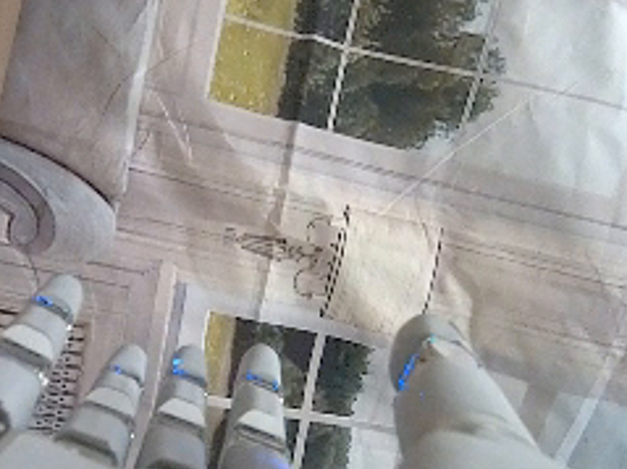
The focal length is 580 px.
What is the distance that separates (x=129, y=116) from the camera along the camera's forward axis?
57.3 centimetres

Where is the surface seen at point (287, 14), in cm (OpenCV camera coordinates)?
(-3.3, -19.3, 61.4)

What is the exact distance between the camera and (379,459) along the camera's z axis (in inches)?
25.91

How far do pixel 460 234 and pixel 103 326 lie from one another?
0.38 meters

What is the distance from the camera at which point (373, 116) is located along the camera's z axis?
63.2cm

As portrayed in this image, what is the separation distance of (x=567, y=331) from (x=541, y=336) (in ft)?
0.08

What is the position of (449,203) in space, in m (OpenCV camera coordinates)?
(0.133, -0.024, 0.648)

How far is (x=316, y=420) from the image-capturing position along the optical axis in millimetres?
632

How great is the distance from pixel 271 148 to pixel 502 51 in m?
0.23

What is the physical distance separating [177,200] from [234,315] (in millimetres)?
125

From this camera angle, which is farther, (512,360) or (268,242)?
(512,360)

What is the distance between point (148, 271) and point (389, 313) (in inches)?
10.18

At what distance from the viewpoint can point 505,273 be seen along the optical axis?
65.7 cm

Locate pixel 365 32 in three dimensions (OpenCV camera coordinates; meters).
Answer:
(0.043, -0.176, 0.627)

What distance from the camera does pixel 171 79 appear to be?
583 millimetres

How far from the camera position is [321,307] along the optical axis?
0.63m

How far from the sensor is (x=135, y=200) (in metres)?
0.58

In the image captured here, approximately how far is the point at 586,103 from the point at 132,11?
44.4cm

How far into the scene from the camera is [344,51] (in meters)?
0.62
